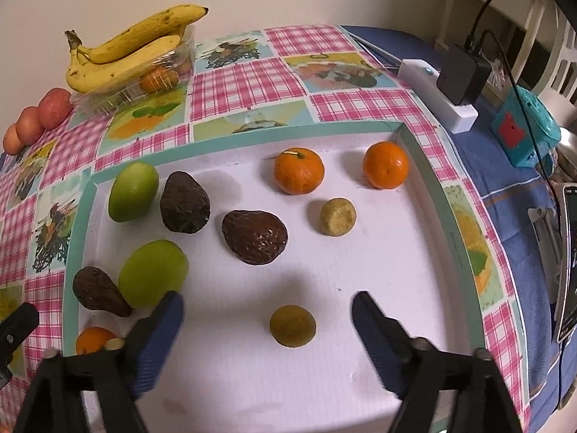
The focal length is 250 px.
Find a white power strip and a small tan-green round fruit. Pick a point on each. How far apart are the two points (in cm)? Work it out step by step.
White power strip: pixel (419, 74), depth: about 21.2 cm
Small tan-green round fruit: pixel (338, 212), depth: about 15.2 cm
Difference in the image plane: about 22.5 cm
Depth difference = 21.2 - 15.2 = 6.0 cm
Total distance = sqrt(difference in the image plane^2 + depth difference^2) = sqrt(22.5^2 + 6.0^2) = 23.3 cm
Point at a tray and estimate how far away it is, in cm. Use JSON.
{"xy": [234, 402], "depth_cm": 12.9}
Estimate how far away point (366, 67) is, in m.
0.254
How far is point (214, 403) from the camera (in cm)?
12.9
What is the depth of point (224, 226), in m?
0.161
